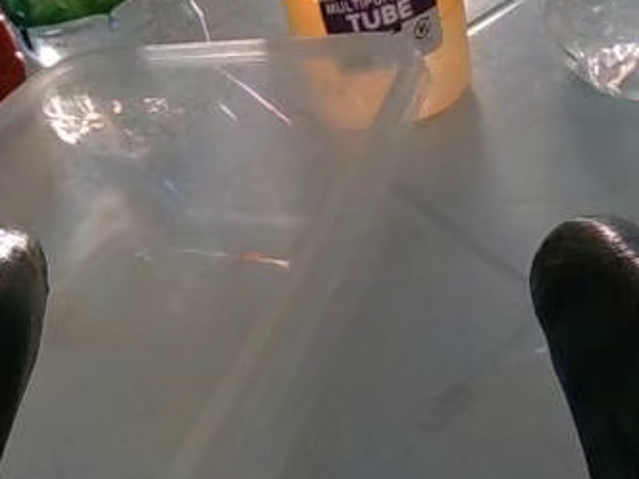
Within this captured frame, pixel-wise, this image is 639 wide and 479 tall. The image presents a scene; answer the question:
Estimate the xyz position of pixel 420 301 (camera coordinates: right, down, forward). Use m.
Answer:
(0.021, 0.013, 0.173)

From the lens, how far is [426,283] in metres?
0.18

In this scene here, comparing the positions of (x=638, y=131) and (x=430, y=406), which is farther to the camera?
(x=638, y=131)

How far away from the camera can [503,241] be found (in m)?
0.18

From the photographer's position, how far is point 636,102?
0.728 feet

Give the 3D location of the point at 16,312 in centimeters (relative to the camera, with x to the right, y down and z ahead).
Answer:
(-3.5, 0.8, 8.7)

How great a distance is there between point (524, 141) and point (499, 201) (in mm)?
27

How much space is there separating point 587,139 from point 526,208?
0.108 feet

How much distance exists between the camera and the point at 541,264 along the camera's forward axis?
0.332ft

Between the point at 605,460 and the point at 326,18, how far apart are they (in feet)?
0.50

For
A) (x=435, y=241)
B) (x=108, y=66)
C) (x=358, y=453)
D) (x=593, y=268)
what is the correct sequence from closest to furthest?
(x=593, y=268) → (x=358, y=453) → (x=435, y=241) → (x=108, y=66)

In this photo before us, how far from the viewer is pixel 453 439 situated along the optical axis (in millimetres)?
144

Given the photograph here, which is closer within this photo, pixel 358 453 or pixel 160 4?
pixel 358 453

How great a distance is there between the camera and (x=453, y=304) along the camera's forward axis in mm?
171

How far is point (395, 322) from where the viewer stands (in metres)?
0.17

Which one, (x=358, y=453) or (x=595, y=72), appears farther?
(x=595, y=72)

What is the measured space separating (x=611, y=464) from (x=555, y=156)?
13.2 centimetres

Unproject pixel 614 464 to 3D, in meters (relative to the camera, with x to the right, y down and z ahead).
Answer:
(0.031, 0.024, 0.087)

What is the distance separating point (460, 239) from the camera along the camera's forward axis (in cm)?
18.9

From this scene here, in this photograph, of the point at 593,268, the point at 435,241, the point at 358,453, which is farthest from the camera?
the point at 435,241

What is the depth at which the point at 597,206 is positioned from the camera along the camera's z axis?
0.19 metres

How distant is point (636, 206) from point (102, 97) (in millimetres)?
162

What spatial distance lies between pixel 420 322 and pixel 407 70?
3.23 inches
